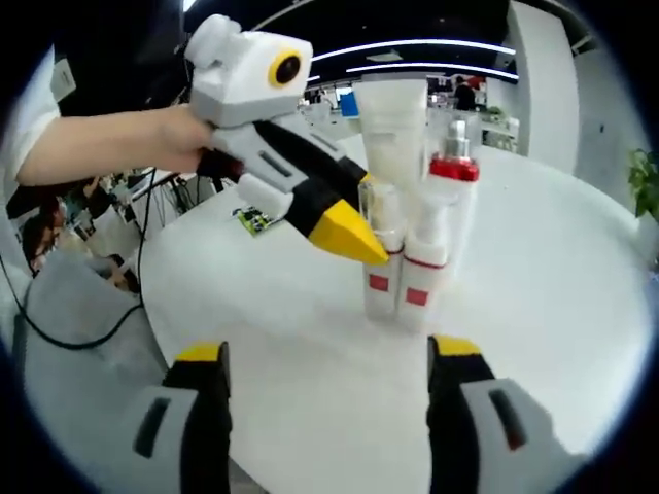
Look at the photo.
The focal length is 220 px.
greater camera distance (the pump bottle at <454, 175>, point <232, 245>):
point <232, 245>
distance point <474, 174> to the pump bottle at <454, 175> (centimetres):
1.5
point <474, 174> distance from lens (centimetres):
11.5
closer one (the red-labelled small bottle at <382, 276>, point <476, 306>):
red-labelled small bottle at <382, 276>
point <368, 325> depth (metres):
0.179
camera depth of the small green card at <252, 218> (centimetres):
38.2
